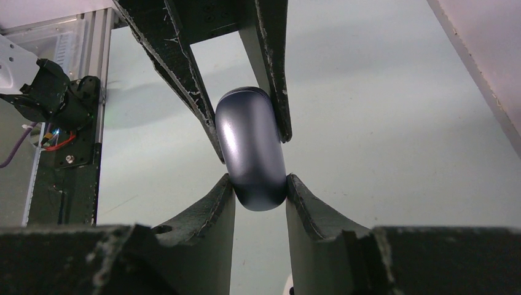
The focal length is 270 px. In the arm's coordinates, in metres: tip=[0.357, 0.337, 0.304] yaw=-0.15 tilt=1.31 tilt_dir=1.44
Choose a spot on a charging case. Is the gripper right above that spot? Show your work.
Charging case: pixel (250, 150)
Where the gripper would land: (261, 179)
Error right in the picture ≈ -0.002 m
Error up in the picture ≈ 0.002 m
Picture right, in the arm's axes = (cos(yaw), sin(yaw)) = (cos(-0.15), sin(-0.15)) = (0.989, -0.149)
Picture up, in the arm's axes = (-sin(yaw), cos(yaw)) = (0.149, 0.989)
Move = error right · picture right + error up · picture up = -0.002 · (0.989, -0.149) + 0.002 · (0.149, 0.989) = (-0.002, 0.002) m
New position = tip + move = (0.357, 0.337) + (-0.002, 0.002) = (0.355, 0.339) m
Distance to move = √((-0.002)² + 0.002²) = 0.003 m
Lined up (within 0.02 m)? 0.003 < 0.02, so yes
